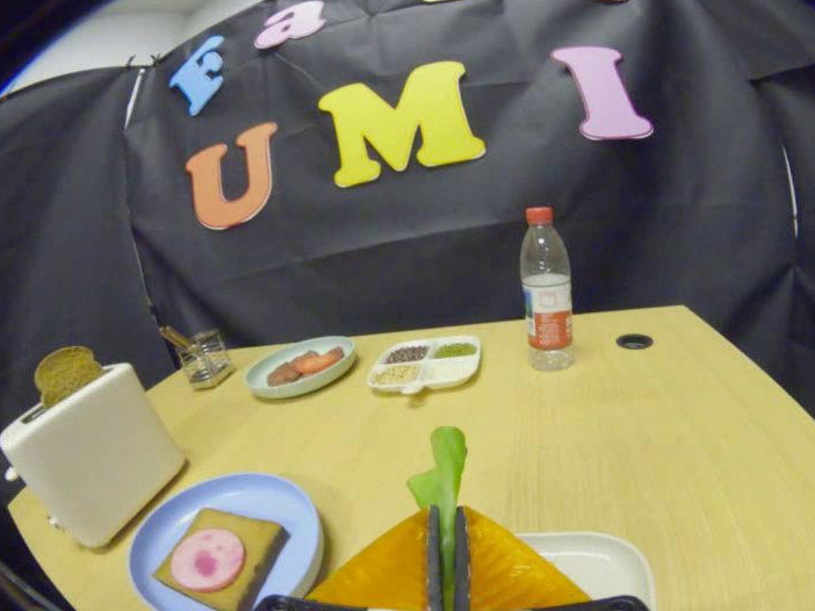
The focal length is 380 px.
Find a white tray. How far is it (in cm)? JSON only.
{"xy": [439, 372], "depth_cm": 53.0}
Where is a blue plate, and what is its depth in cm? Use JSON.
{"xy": [249, 494], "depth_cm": 30.4}
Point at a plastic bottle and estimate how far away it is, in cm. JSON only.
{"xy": [542, 252], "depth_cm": 44.7}
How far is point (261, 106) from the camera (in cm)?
68.7
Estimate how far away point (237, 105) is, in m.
0.679
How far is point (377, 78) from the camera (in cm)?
64.3
